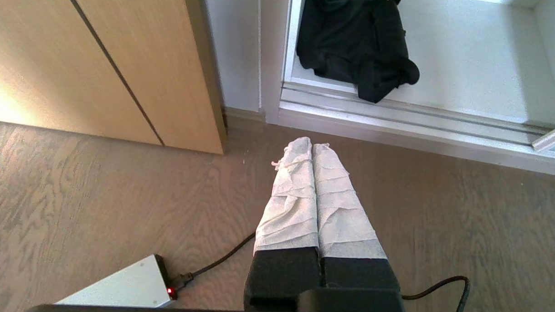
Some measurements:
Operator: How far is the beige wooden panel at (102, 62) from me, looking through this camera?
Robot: 50.5 centimetres.
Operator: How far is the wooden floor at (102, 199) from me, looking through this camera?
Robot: 72.4 centimetres.
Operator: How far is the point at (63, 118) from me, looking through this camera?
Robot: 70.7 centimetres.
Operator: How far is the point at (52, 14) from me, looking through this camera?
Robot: 42.8 centimetres.
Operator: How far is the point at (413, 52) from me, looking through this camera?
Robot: 88.2 centimetres.
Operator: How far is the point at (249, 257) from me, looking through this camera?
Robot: 68.2 centimetres.
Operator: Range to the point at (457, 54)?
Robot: 88.8 centimetres.
